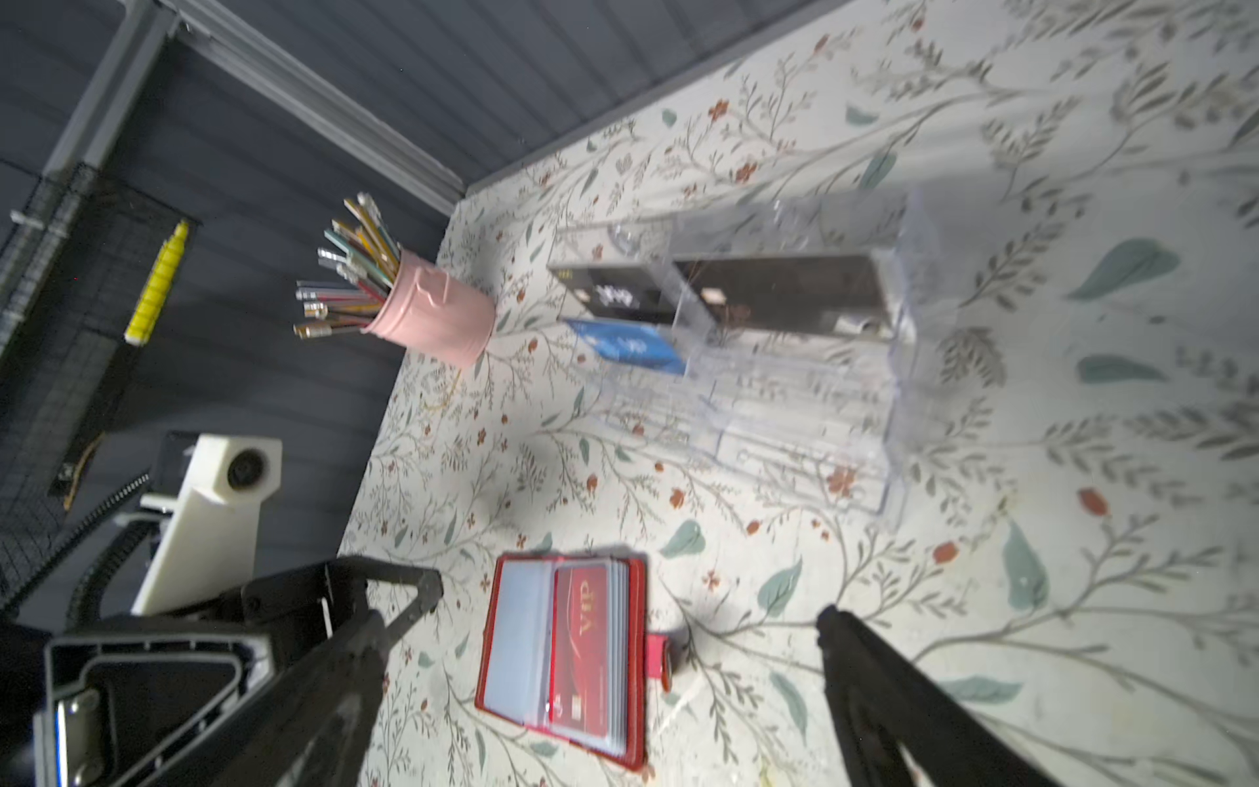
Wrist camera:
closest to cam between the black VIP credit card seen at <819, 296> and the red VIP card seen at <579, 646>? Going with the black VIP credit card.
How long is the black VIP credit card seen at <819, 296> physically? Looks like 0.078 m.
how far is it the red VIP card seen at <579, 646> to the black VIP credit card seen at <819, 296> Around 0.241 m, point to point.
